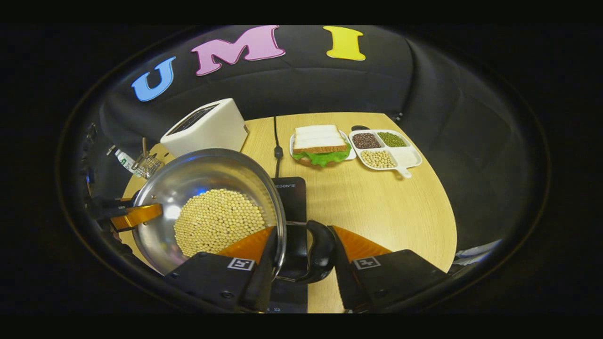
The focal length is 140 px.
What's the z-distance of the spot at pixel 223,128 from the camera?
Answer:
234 millimeters
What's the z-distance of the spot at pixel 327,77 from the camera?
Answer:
370 millimeters
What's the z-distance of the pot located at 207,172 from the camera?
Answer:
191 millimeters
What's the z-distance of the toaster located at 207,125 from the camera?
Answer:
183 millimeters
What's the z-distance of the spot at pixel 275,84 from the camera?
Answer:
398 millimeters
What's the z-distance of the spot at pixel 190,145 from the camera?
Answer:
182 millimeters
